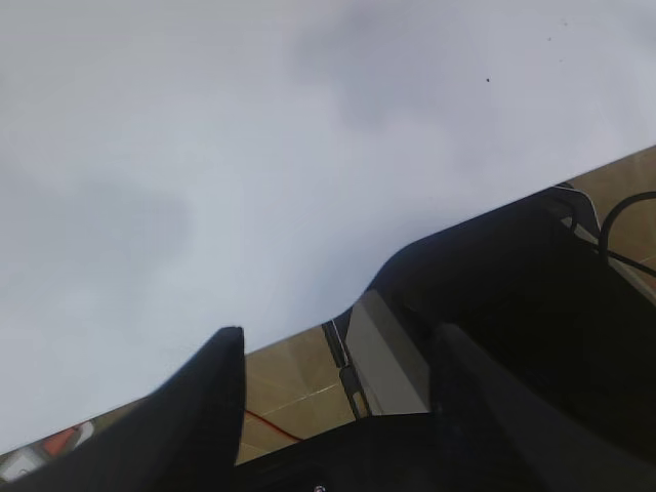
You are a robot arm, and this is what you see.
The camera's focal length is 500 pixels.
Comparing point [51, 193] and point [500, 272], the smaller distance from the camera belongs to point [51, 193].
From the camera's viewpoint, the closer of point [180, 456] and point [517, 79] is point [180, 456].
Point [648, 39] has a depth from the camera of 284mm.
Seen from the camera, point [516, 25] lies at a depth of 278mm.
Point [555, 151] appears at a camera distance of 289mm.
The straight-line distance between point [500, 272] and point [555, 151] is 359mm.
The real-world distance between point [516, 25] and point [517, 79] is approximately 29mm.
